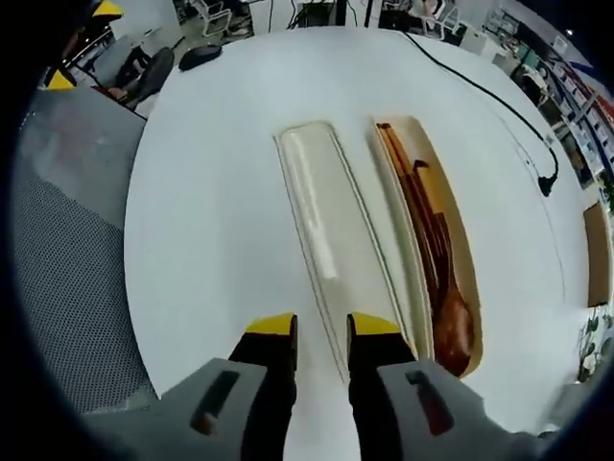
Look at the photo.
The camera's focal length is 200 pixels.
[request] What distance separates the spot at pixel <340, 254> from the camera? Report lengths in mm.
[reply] 146 mm
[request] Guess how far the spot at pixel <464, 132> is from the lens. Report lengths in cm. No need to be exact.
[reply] 20 cm
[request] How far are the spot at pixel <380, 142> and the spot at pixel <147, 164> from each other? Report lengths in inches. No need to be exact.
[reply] 10 in
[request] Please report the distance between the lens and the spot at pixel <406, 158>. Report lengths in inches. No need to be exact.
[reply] 6 in
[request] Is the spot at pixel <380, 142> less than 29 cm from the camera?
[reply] Yes
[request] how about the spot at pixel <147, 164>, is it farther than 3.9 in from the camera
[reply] Yes
